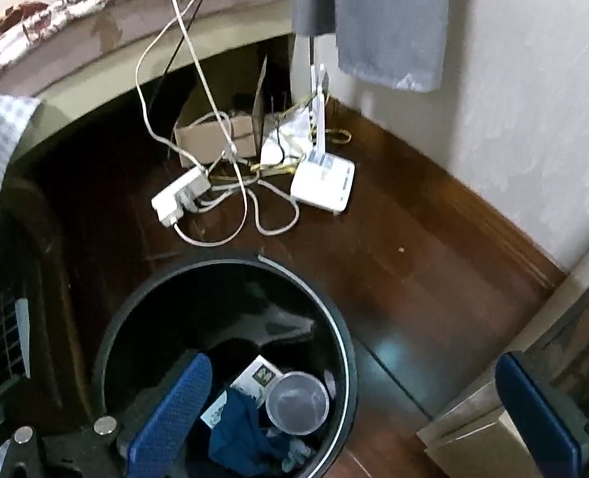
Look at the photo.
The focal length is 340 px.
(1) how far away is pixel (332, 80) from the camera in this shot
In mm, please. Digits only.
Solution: 811
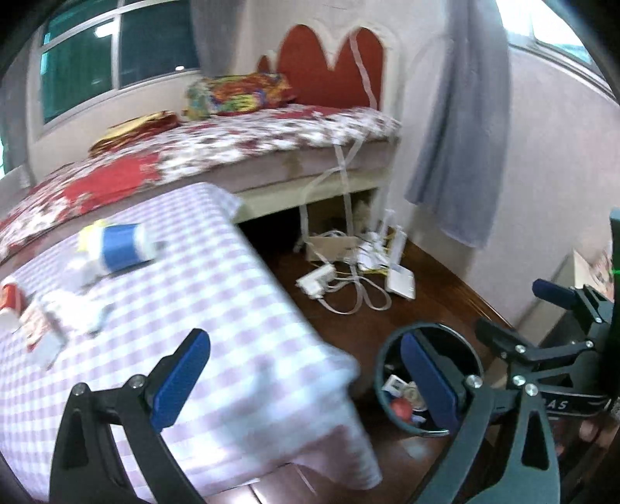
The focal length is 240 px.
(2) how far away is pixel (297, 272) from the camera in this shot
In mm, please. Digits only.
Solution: 901
